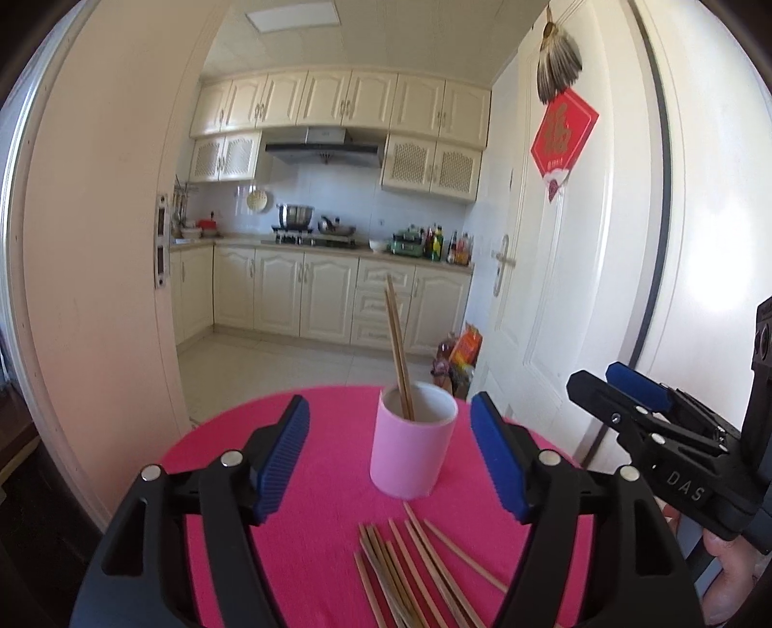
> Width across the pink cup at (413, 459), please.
Roughly 7.7 cm.
